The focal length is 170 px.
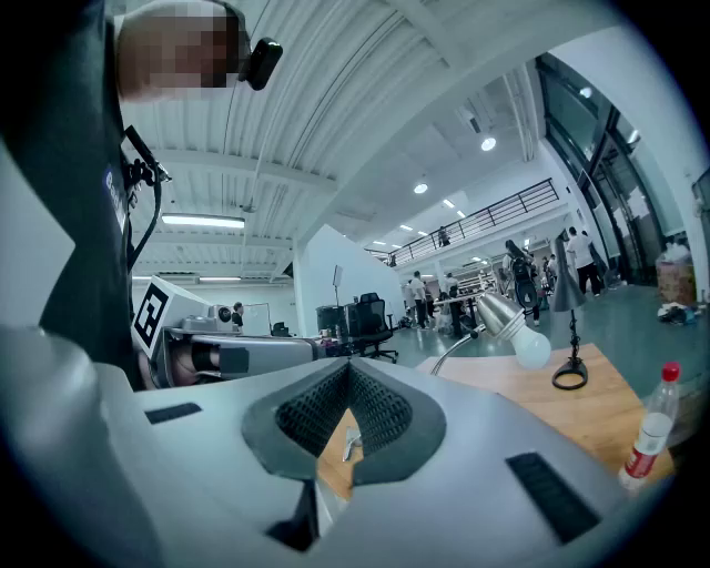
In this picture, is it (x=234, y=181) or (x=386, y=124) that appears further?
(x=234, y=181)

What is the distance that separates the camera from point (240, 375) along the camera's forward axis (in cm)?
9.9

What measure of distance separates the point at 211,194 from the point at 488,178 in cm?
712.9

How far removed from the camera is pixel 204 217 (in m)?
1.622

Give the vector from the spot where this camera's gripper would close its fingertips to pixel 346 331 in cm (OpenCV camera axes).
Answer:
(-10.5, 100.3, 323.9)

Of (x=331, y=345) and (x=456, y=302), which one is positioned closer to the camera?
(x=331, y=345)

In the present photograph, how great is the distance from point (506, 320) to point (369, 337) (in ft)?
7.940

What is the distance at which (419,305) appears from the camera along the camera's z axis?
13.865 feet

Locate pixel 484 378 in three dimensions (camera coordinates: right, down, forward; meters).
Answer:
(0.596, 0.448, 0.575)

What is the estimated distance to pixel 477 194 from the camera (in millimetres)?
4539

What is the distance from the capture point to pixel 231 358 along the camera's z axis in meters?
0.098

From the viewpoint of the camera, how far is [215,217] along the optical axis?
172.9cm

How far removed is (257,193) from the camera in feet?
6.412

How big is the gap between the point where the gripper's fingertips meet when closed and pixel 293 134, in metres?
1.989

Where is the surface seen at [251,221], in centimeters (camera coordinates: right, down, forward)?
(-170.0, -98.4, 250.3)

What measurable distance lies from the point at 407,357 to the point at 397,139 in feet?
9.530

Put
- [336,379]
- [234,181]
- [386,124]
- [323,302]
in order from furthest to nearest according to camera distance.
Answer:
[323,302] > [234,181] > [386,124] > [336,379]

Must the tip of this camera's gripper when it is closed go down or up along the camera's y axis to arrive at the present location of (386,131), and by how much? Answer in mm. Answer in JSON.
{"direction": "up", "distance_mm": 1440}

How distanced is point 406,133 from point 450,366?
188.3 centimetres

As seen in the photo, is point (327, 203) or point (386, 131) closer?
point (386, 131)

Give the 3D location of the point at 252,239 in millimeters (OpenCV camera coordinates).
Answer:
(-1951, -794, 2960)

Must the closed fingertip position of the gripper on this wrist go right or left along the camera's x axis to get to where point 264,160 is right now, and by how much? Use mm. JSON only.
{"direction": "left", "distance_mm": 958}

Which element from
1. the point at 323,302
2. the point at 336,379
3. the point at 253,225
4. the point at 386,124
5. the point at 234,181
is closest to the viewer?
the point at 336,379

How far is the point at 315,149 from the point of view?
1533 millimetres

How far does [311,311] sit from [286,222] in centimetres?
179.0

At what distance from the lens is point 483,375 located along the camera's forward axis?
1.996ft

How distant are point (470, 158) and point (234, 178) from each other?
5.691 meters
